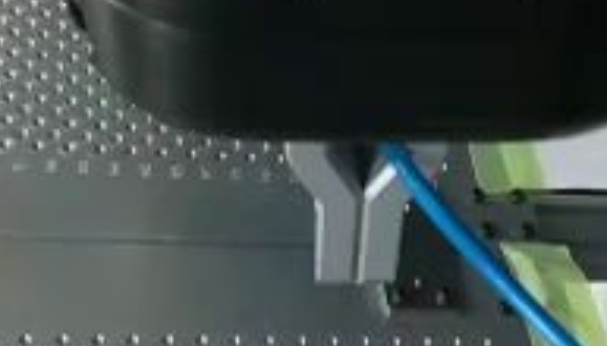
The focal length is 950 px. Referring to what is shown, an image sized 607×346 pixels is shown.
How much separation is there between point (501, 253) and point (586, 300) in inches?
2.46

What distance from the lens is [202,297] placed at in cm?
57.5

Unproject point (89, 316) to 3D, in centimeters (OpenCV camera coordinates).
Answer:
(-12.4, 8.3, 55.1)

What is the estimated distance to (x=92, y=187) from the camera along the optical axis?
1.990 ft

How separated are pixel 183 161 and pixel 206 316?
116 millimetres

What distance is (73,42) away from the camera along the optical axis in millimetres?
677

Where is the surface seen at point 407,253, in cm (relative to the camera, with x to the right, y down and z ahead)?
(6.8, 5.3, 62.3)

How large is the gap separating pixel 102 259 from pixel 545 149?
0.339m

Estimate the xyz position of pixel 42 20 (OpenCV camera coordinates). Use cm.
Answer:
(-18.6, -10.9, 68.4)

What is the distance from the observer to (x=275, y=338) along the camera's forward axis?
0.569 m

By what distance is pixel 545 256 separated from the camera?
648mm

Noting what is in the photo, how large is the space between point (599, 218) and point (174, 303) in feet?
1.032

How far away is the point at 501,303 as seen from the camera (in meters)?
0.612

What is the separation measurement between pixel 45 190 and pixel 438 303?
0.258 m

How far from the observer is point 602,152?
0.727 meters

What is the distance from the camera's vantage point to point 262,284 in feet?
1.934

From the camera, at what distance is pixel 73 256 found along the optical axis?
0.573m
